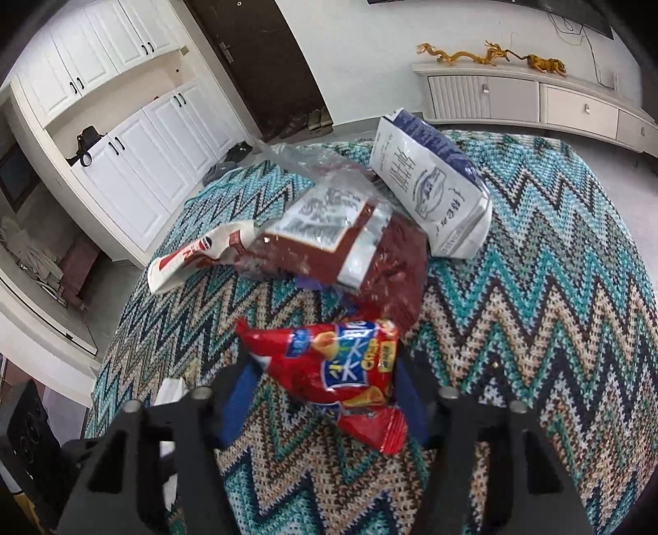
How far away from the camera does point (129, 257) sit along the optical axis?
140.0 centimetres

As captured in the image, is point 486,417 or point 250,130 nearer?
point 486,417

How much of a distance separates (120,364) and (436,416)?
0.329 m

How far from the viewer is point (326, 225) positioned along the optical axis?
125mm

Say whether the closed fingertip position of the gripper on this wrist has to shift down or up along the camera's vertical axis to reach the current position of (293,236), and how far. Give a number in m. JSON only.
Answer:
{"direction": "up", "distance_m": 0.056}

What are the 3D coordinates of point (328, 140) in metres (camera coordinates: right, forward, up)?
(0.017, 1.521, 0.912)

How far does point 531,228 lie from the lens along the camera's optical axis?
0.140m

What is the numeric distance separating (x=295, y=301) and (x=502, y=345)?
0.460ft

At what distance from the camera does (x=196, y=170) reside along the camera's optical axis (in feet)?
5.752

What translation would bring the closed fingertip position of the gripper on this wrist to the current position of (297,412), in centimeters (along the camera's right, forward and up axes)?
(-1.8, 0.3, -4.3)

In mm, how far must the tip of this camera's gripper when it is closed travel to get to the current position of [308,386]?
38

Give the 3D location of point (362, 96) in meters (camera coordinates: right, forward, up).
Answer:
(0.217, 1.219, 1.079)

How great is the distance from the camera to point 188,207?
378mm

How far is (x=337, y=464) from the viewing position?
10.7 cm

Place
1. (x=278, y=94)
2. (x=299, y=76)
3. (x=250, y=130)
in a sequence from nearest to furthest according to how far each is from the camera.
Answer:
(x=299, y=76), (x=278, y=94), (x=250, y=130)

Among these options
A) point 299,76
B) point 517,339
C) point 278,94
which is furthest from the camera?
point 278,94

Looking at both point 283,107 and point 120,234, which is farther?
point 283,107

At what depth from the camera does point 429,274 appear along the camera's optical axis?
0.505 feet

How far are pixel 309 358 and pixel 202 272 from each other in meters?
0.208

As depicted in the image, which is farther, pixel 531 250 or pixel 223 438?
pixel 531 250

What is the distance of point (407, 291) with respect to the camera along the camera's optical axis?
11.7cm

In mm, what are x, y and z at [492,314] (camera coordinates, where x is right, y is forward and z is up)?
(97, 122, -21)

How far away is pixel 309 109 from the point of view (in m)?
1.875

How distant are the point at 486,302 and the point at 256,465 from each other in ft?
0.557

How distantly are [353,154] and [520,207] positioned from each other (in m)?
0.181

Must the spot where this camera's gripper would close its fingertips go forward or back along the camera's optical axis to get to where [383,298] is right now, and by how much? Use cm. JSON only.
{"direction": "back", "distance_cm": 2.1}

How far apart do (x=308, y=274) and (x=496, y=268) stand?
12.1 centimetres
